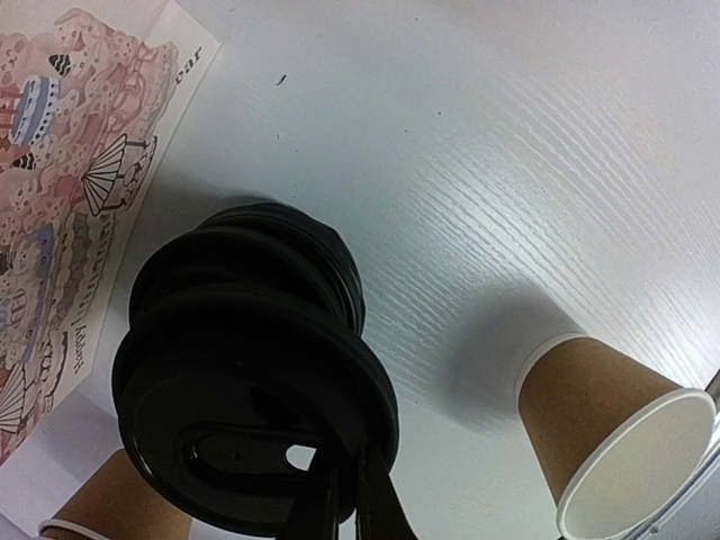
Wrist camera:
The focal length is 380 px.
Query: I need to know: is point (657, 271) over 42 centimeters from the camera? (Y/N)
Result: N.
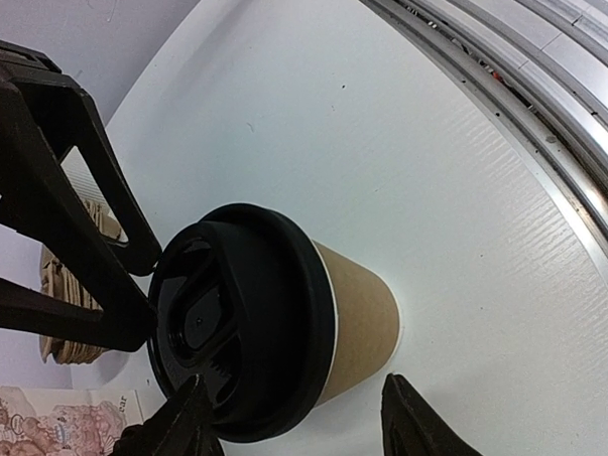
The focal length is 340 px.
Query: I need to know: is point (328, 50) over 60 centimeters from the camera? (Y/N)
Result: N.
